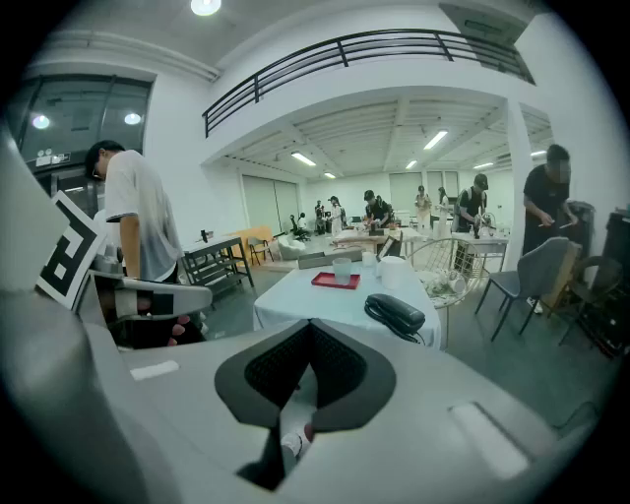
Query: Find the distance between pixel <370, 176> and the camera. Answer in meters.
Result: around 4.95 m
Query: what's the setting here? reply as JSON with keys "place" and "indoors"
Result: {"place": "large white-walled workspace with a railed upper level", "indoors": true}
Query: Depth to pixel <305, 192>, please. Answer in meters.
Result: around 5.63 m
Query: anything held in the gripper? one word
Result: Nothing
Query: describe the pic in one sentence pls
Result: A fisheye view past a dark gripper shows a cloth-covered table with a red tray and a black case on it, with several people standing around tables and chairs in a big bright room.
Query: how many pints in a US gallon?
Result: 8 pints
